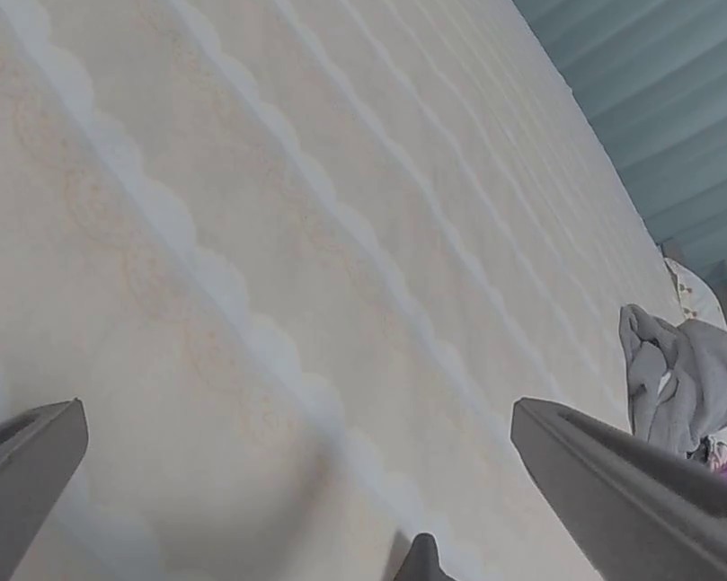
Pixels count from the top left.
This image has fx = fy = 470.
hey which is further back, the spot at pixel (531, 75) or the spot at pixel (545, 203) the spot at pixel (531, 75)
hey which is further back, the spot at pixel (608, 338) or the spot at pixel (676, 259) the spot at pixel (676, 259)
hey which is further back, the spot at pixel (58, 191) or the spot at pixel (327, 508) the spot at pixel (327, 508)
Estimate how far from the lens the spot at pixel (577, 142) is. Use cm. 80.4 cm
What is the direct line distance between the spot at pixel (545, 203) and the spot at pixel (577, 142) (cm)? 43.3 cm
